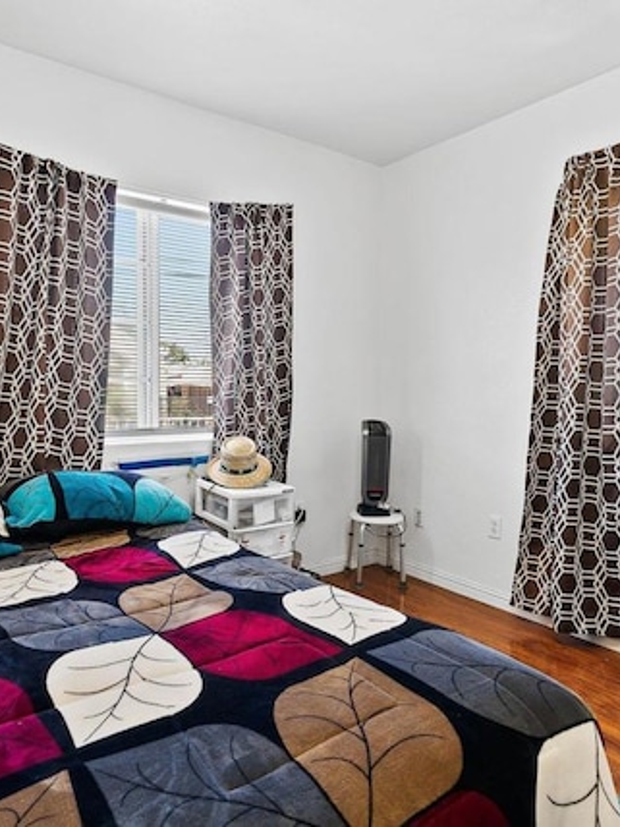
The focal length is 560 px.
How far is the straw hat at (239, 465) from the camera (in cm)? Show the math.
Endpoints: (207, 466), (273, 466)
True span ≈ 33.4 cm
Span in the image = 273 - 207 = 66 px
Distance = focal length · true span / span in the image = 560 · 33.4 / 66 = 283.4 cm
